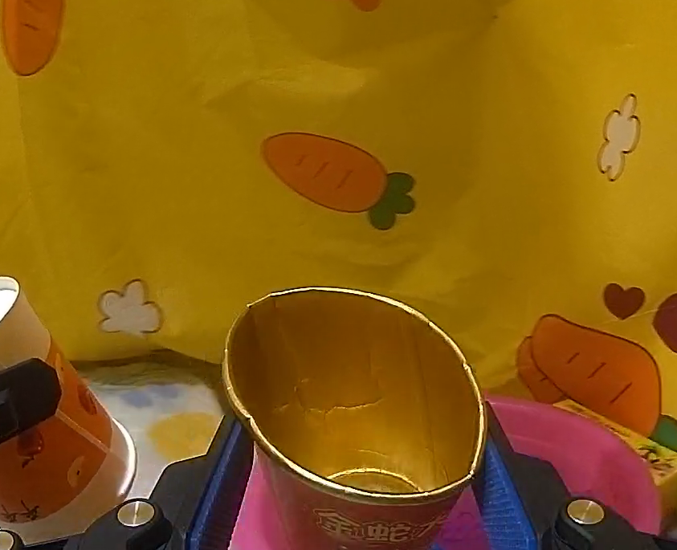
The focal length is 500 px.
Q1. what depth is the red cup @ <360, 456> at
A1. 15.8 centimetres

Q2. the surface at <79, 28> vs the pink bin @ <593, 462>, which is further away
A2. the surface at <79, 28>

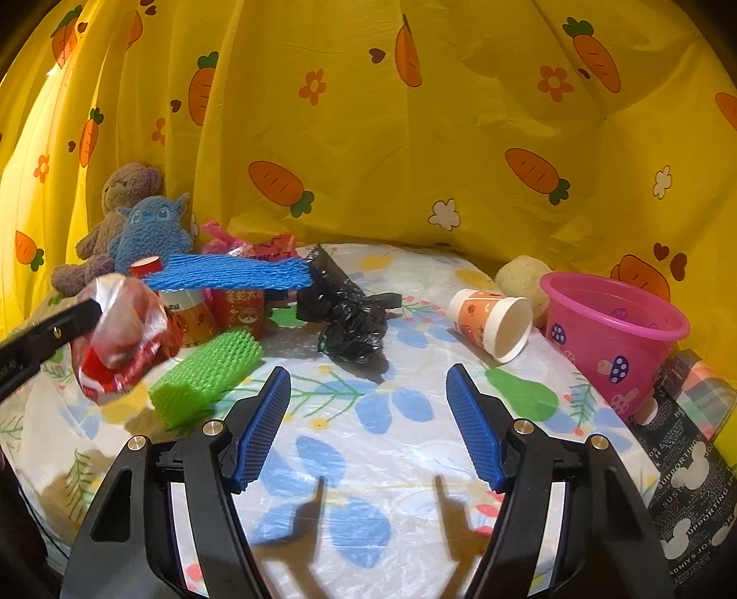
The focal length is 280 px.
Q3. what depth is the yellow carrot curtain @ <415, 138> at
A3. 42.2 centimetres

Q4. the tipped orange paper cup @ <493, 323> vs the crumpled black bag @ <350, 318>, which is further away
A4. the crumpled black bag

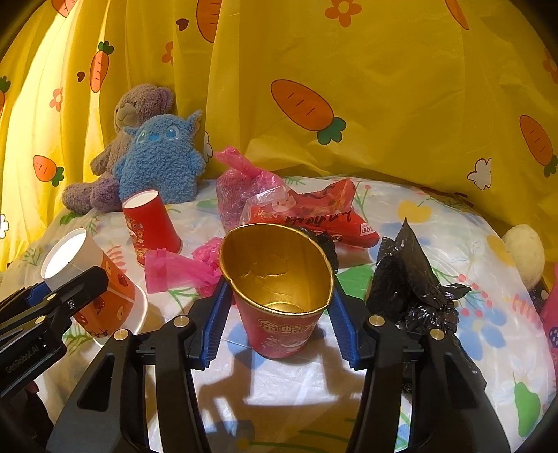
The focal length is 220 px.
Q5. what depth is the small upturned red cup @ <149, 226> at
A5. 22.2 centimetres

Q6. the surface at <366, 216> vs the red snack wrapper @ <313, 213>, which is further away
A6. the surface at <366, 216>

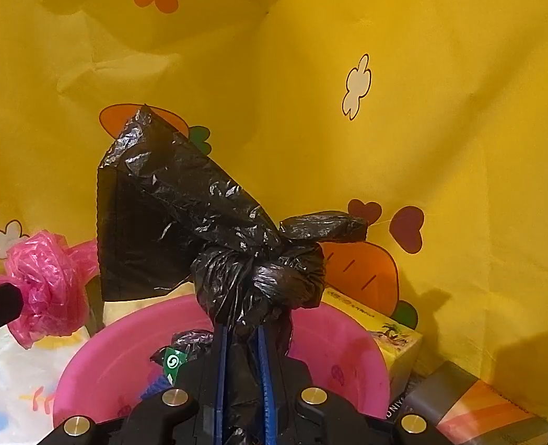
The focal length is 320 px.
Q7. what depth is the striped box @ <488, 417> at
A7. 20.3 centimetres

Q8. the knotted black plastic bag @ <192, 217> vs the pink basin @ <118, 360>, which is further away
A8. the pink basin

